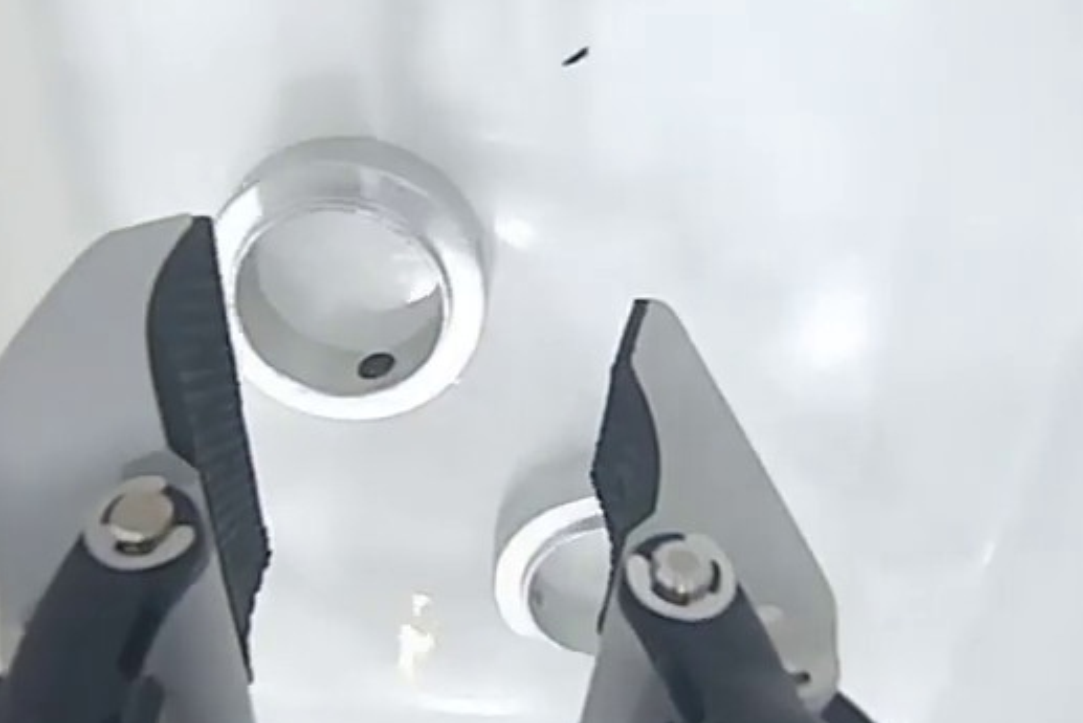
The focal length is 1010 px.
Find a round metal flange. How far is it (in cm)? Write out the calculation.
Location: (346, 244)
Endpoints: (332, 140), (377, 417)
Span in the image = sqrt((377 - 332)^2 + (417 - 140)^2) = 281 px
Real span: about 5.0 cm
Distance from the camera = focal length * real span / span in the image = 1010 * 5.0 / 281 = 18.0 cm
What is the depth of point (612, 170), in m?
0.168
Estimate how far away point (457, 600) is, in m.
0.219
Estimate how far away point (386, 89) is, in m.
0.165
